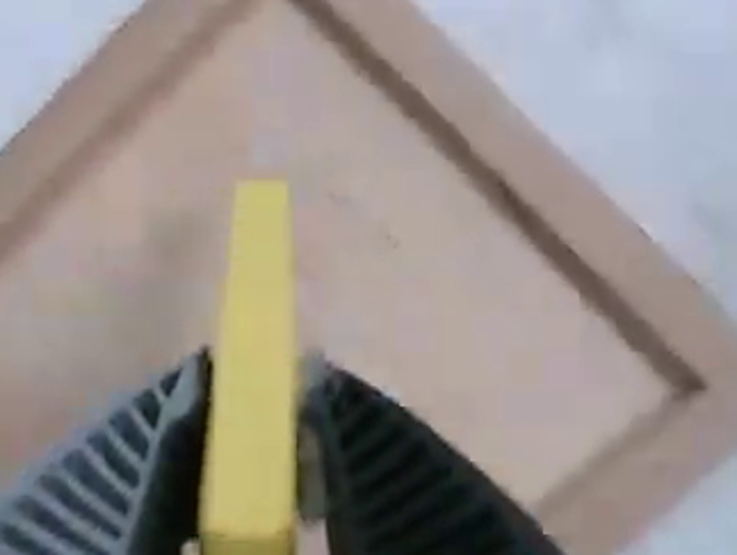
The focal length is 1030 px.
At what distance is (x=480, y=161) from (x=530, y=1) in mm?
28

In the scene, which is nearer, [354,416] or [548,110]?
[354,416]

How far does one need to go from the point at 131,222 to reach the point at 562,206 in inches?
2.92

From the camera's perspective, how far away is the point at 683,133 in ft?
0.563

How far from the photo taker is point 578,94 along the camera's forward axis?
0.567 feet

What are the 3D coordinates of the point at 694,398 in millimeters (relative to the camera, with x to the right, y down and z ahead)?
(50, 19, 167)

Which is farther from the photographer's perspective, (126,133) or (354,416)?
(126,133)

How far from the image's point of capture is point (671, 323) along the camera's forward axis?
0.166 m

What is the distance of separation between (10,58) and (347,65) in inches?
2.44

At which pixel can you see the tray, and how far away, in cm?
(519,161), 16.8 cm

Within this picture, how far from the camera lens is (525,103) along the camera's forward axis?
17.4 centimetres

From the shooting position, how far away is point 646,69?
172 millimetres

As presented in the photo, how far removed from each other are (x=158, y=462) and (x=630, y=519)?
0.319 feet

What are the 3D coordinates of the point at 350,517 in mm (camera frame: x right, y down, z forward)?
(-2, 23, 101)

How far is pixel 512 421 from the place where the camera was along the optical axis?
17.7 cm

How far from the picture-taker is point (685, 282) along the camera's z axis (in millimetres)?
165

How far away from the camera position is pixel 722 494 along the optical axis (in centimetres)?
17.6
